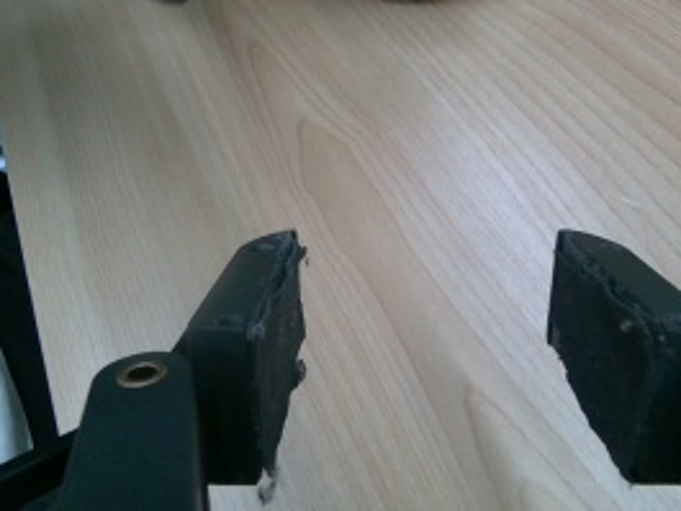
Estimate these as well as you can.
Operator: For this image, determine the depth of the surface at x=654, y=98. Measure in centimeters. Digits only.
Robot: 19.8
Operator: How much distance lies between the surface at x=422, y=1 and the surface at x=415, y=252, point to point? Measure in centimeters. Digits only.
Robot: 12.8
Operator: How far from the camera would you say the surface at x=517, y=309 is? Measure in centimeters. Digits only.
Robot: 17.7
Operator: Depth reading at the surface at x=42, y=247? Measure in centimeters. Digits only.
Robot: 23.9
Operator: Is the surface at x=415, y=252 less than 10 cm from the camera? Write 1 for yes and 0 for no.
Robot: 0
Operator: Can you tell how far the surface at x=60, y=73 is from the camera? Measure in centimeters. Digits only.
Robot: 28.8
